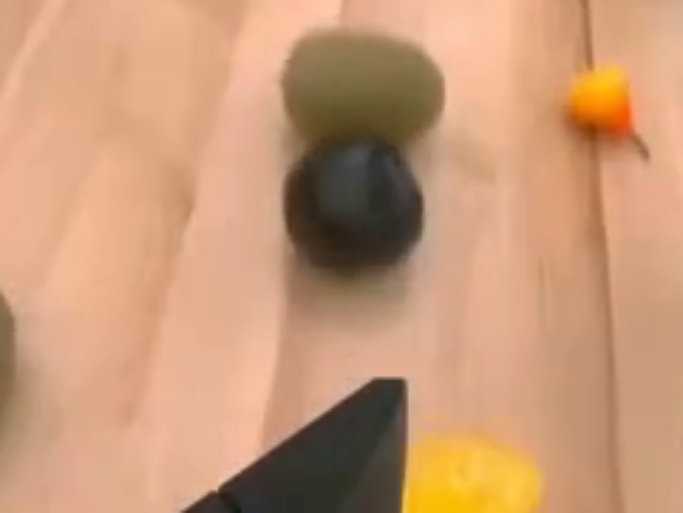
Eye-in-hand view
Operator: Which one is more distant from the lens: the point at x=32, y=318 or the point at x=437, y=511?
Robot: point at x=32, y=318
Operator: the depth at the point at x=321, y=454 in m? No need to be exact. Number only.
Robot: 0.08
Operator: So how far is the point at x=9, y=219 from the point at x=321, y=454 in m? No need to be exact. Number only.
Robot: 0.34
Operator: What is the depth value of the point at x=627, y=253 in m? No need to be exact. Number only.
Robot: 0.41
